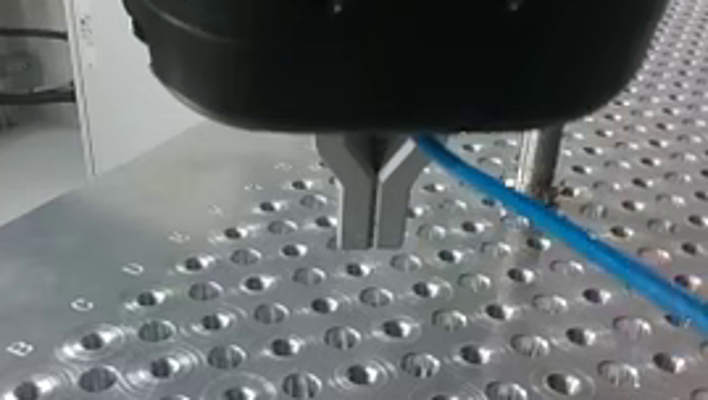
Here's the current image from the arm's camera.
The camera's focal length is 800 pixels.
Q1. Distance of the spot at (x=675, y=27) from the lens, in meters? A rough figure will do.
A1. The range from the camera to the spot at (x=675, y=27) is 0.47 m.

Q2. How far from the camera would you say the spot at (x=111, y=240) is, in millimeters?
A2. The distance between the lens and the spot at (x=111, y=240) is 228 mm.

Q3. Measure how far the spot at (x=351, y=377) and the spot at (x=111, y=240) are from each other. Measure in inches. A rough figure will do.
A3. The real-world distance between the spot at (x=351, y=377) and the spot at (x=111, y=240) is approximately 3 in.

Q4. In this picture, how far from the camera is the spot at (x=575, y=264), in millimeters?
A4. The camera sees the spot at (x=575, y=264) at a depth of 229 mm.

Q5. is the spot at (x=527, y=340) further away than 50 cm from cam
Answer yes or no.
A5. no

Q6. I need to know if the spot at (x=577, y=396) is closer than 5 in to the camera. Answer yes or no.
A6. no

